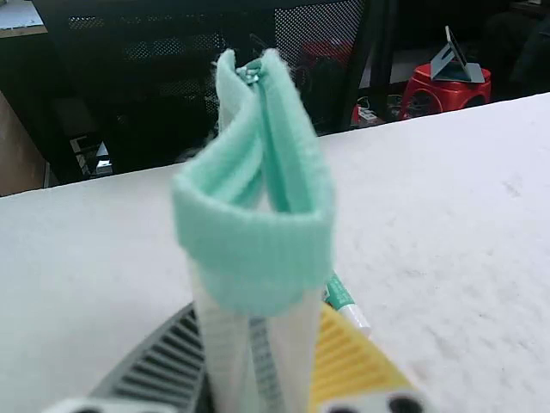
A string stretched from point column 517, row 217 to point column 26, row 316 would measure 45.8 centimetres.
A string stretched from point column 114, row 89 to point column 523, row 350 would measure 56.0 centimetres.
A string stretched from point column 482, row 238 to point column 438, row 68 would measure 146.2 centimetres.
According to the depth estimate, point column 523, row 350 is 27.8 centimetres from the camera.
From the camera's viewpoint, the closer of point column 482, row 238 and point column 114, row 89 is point column 482, row 238.
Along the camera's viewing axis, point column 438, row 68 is 161.2 centimetres out.
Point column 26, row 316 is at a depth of 31.1 centimetres.
